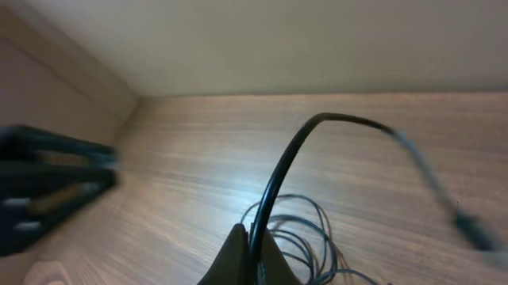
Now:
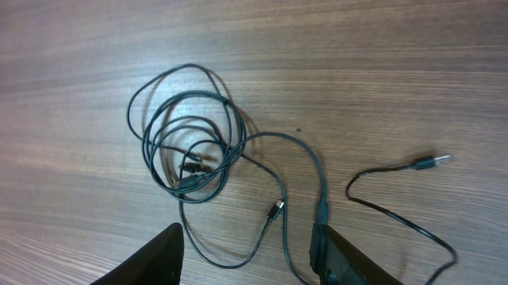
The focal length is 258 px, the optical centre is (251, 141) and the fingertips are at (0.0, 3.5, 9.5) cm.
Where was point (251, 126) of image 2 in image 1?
[342, 261]
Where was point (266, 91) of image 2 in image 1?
[363, 238]
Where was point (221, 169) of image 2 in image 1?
out of view
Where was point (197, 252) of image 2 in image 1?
out of view
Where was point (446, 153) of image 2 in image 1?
out of view
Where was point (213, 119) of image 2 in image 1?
[312, 245]
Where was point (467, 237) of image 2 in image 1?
out of view
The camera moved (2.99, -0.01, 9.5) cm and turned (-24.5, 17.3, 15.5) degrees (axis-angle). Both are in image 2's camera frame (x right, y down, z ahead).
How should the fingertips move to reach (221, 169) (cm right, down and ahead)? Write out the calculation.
Match in image 1: out of view, so can't triangulate
Depth by eye ~ 30.6 cm
Right of the camera = (x - centre x) * depth / focal length = (221 - 251) * 30.6 / 258 = -3.6 cm
Down from the camera = (y - centre y) * depth / focal length = (169 - 141) * 30.6 / 258 = 3.3 cm
Offset = (right, down, depth) - fingertips = (-3.6, 3.3, 30.6) - (0.0, 3.5, 9.5) = (-3.6, -0.2, 21.1) cm
Between the fingers? no
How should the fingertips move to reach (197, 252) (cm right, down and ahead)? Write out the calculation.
Match in image 1: out of view, so can't triangulate
Depth by eye ~ 32.9 cm
Right of the camera = (x - centre x) * depth / focal length = (197 - 251) * 32.9 / 258 = -6.9 cm
Down from the camera = (y - centre y) * depth / focal length = (252 - 141) * 32.9 / 258 = 14.2 cm
Offset = (right, down, depth) - fingertips = (-6.9, 14.2, 32.9) - (0.0, 3.5, 9.5) = (-6.9, 10.7, 23.4) cm
Between the fingers? no
